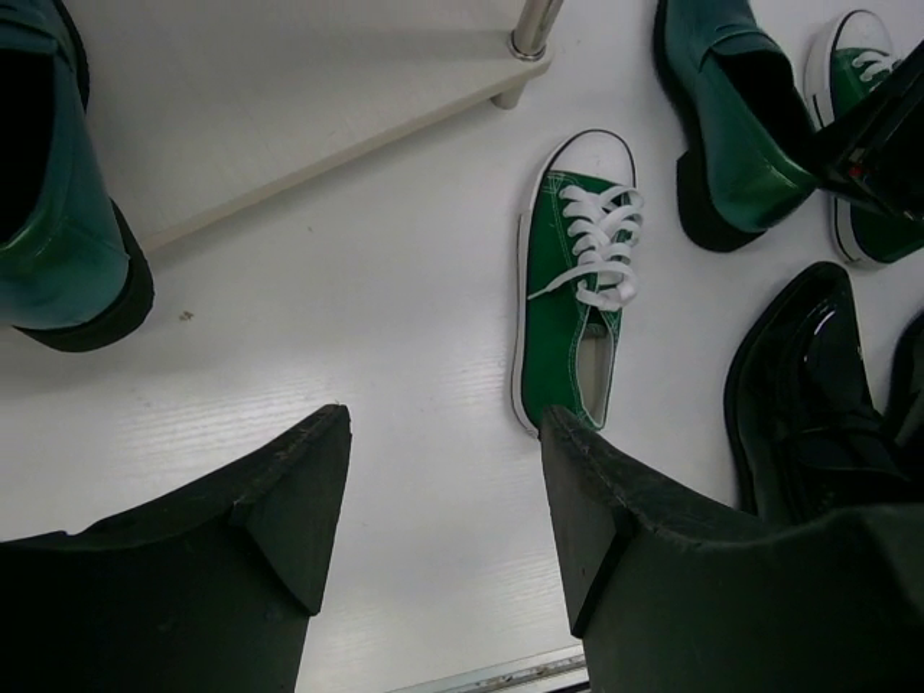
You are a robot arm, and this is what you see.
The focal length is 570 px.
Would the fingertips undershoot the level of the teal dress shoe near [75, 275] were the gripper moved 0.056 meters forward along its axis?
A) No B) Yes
B
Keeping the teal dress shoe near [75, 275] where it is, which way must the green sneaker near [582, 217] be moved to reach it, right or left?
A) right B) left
B
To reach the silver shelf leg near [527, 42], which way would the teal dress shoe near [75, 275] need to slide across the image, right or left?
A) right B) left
A
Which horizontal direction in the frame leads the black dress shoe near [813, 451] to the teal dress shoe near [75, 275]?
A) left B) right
A
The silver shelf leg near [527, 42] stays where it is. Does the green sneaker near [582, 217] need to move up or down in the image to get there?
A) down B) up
B
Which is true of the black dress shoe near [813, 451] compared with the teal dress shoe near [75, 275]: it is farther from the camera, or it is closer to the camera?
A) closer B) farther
B
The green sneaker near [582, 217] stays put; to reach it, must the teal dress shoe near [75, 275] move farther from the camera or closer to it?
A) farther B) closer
A
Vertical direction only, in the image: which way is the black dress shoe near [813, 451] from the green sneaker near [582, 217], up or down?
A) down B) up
A
